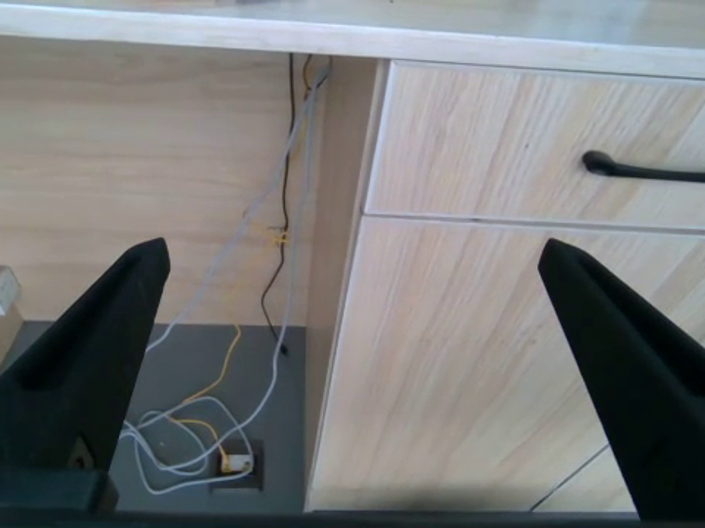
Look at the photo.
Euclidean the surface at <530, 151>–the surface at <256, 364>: 0.99 metres
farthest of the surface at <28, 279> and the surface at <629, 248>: The surface at <28, 279>
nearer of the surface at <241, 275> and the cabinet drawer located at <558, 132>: The cabinet drawer located at <558, 132>
